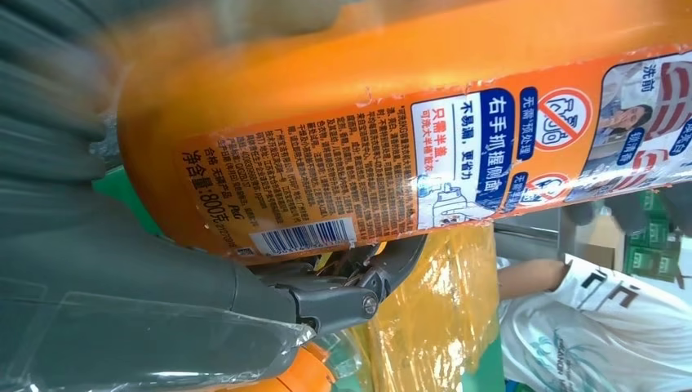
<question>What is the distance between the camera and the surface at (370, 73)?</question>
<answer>9.0 centimeters.</answer>
